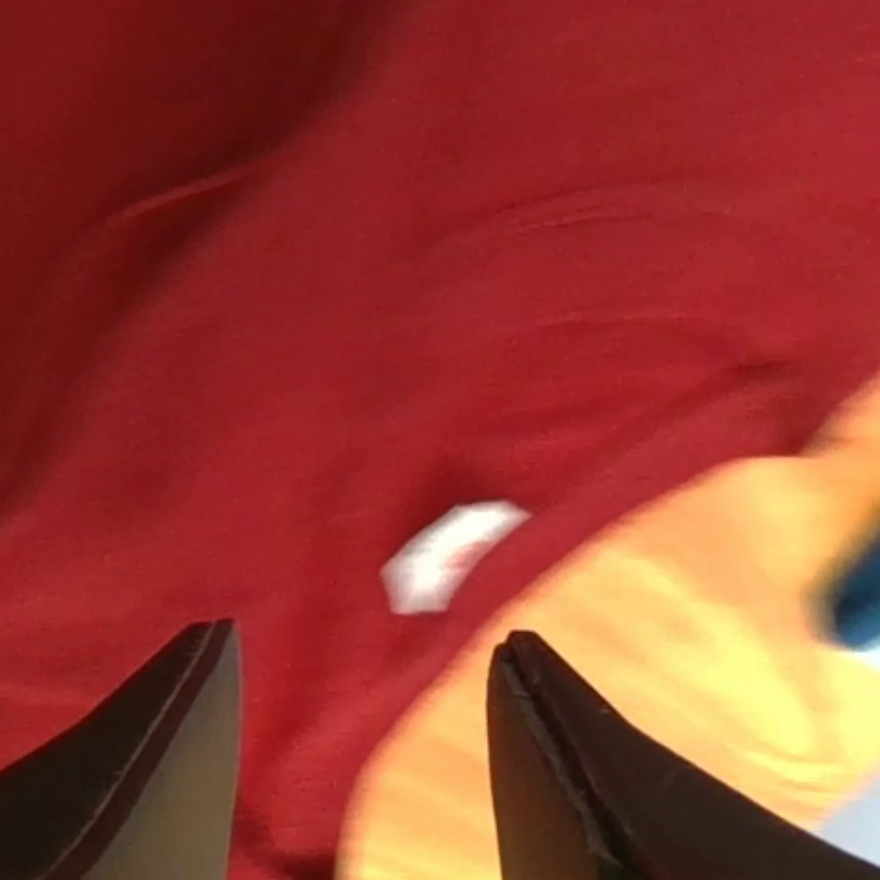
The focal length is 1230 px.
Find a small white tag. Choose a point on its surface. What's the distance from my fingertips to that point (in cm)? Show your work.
Where the fingertips would meet: pixel (360, 649), depth: about 14.9 cm
Small white tag: pixel (450, 556), depth: about 23.3 cm
Ahead = object depth - fingertip depth = 23.3 - 14.9 = 8.4 cm
Right of the fingertips: about 1.7 cm
Down from the fingertips: about -0.8 cm
Total distance = sqrt(ahead^2 + right^2 + down^2) = sqrt(8.4^2 + 1.7^2 + (-0.8)^2) = 8.6 cm
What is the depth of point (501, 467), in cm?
22.4
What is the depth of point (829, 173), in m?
0.21
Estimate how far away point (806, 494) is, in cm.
27.9
